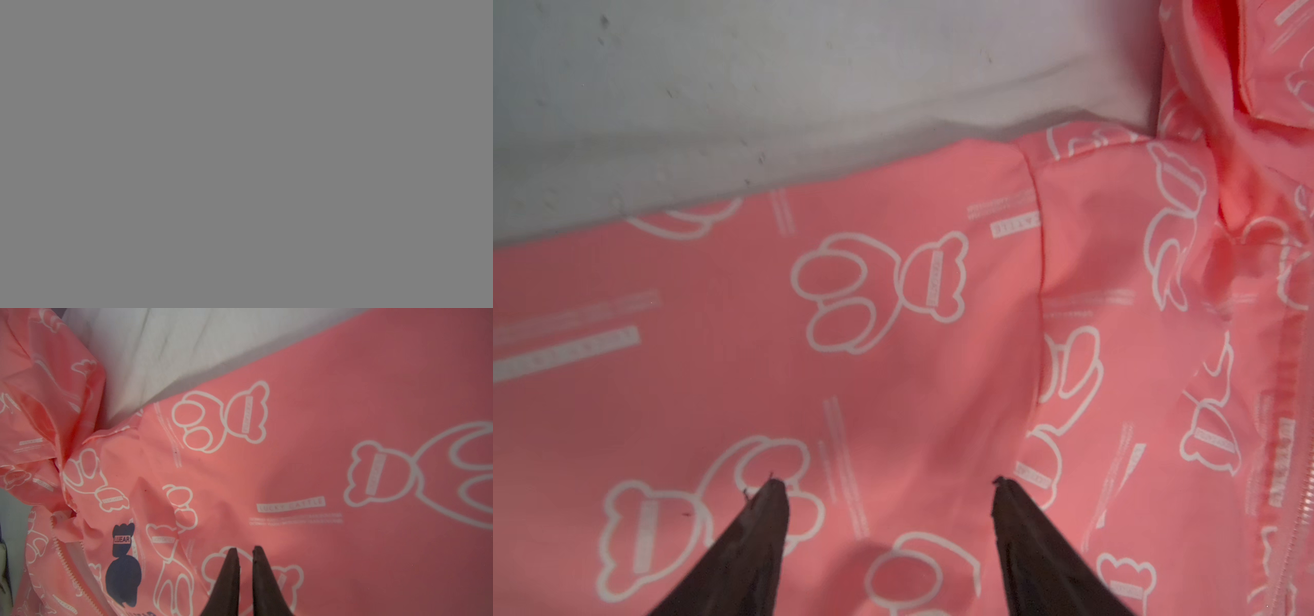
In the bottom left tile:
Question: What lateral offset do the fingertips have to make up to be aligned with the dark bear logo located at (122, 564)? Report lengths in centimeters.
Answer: Best guess: 10.9 centimeters to the left.

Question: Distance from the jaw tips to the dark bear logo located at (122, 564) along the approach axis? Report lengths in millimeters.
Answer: 36 millimeters from the fingertips.

